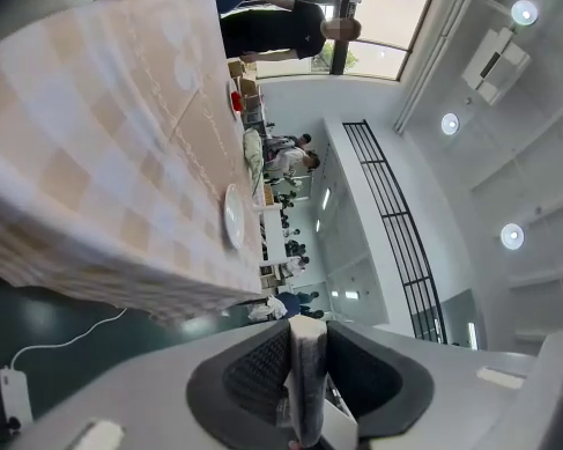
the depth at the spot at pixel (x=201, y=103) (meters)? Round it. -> 0.3 m
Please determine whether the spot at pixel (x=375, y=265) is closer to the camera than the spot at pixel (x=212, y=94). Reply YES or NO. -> NO
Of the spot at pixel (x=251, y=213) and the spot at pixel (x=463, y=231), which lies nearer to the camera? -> the spot at pixel (x=251, y=213)
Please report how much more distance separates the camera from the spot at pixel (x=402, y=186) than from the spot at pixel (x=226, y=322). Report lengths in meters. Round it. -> 1.7 m
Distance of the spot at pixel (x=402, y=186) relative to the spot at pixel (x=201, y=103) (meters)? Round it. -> 4.4 m
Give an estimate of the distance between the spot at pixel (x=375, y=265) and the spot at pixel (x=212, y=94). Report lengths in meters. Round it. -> 3.4 m
